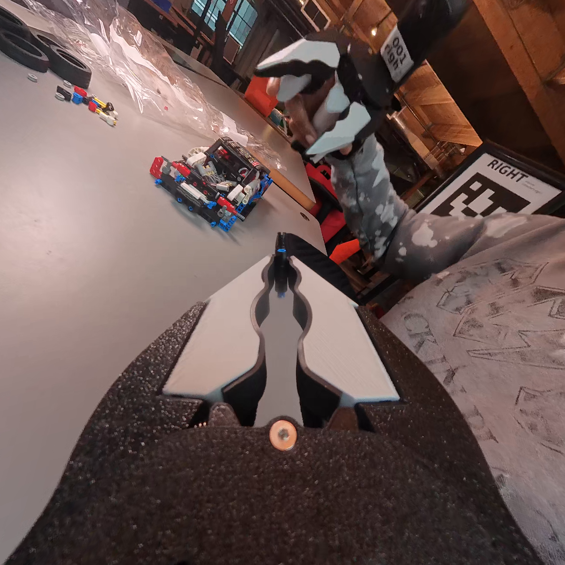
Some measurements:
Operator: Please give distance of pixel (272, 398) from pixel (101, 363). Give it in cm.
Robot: about 12.3 centimetres
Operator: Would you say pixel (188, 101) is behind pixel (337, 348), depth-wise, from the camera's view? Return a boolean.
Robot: true
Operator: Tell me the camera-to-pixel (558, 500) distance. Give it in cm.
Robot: about 14.5 centimetres
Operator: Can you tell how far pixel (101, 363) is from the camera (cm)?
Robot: about 13.6 centimetres
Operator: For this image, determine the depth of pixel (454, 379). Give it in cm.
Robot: about 22.2 centimetres
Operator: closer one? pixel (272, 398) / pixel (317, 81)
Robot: pixel (272, 398)
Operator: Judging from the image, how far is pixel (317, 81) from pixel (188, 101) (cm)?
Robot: about 34.2 centimetres
